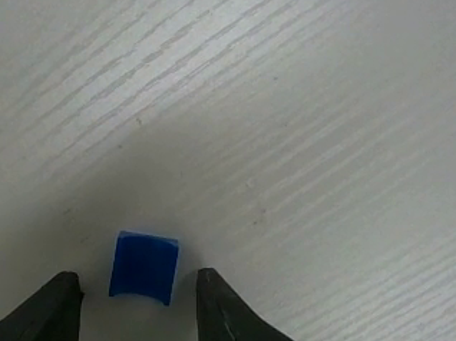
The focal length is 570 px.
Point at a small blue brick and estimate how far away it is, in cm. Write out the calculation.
Location: (144, 258)
Endpoints: (113, 262), (175, 272)
Size in the image = √((175 − 113)² + (272 − 262)²) = 63 px
Actual size ≈ 1.7 cm
Distance = focal length × actual size ÷ size in the image = 570 × 1.7 ÷ 63 = 15.4 cm
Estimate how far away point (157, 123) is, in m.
0.148
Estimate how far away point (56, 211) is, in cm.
15.1
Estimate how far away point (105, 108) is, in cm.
14.7
